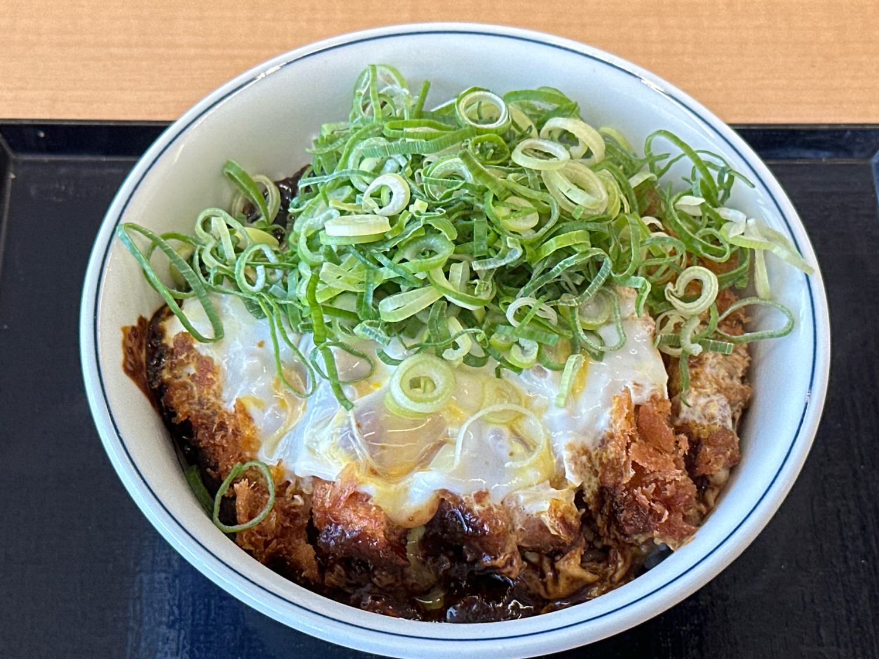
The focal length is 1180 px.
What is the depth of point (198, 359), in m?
0.262
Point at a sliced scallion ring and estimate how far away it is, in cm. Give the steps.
Pixel: (228, 483)
Opposite edges: (223, 532), (263, 462)
Span in the image = sqrt((263 - 223)^2 + (532 - 462)^2) = 81 px
Real span ≈ 1.7 cm
Depth = focal length * real span / span in the image = 1180 * 1.7 / 81 = 24.8 cm
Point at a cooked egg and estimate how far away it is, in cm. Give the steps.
Pixel: (425, 439)
Opposite edges: (225, 404), (664, 393)
Span in the image = sqrt((664 - 225)^2 + (404 - 393)^2) = 439 px
Real span ≈ 9.4 cm
Depth = focal length * real span / span in the image = 1180 * 9.4 / 439 = 25.3 cm
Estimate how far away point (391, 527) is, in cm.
24.4
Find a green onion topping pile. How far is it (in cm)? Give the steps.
Pixel: (471, 239)
Opposite edges: (128, 244), (782, 239)
Span in the image = sqrt((782 - 128)^2 + (244 - 239)^2) = 654 px
Real span ≈ 14.4 cm
Depth = focal length * real span / span in the image = 1180 * 14.4 / 654 = 26.0 cm
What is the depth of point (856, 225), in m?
0.313
